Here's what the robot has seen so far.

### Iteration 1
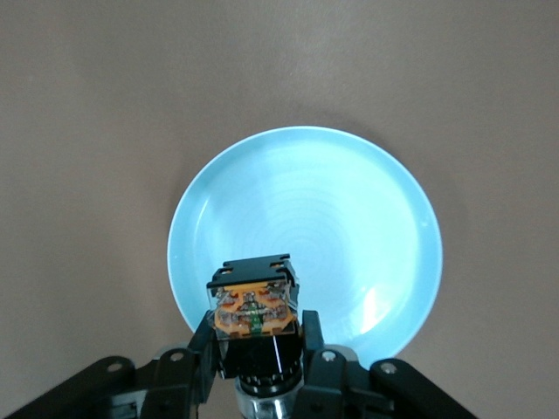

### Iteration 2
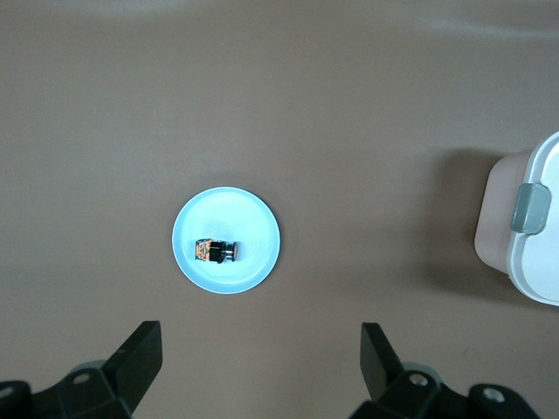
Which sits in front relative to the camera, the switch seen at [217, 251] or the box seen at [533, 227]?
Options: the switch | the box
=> the box
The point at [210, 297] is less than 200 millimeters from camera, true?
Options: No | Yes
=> No
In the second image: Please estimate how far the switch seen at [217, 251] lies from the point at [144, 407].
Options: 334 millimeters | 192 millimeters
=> 334 millimeters
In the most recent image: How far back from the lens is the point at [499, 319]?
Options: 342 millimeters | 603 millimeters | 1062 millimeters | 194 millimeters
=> 603 millimeters
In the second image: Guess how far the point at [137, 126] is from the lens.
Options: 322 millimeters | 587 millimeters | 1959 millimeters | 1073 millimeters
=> 587 millimeters
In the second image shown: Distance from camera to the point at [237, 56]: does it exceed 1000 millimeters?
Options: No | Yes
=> No
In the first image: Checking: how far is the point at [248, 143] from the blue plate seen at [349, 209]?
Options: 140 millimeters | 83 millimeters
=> 83 millimeters
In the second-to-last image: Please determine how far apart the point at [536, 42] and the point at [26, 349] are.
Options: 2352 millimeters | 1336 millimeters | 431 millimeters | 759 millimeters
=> 431 millimeters
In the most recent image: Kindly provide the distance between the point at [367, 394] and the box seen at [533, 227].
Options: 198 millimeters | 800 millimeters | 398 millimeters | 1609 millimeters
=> 398 millimeters
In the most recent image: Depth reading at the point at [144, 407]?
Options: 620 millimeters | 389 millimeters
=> 620 millimeters
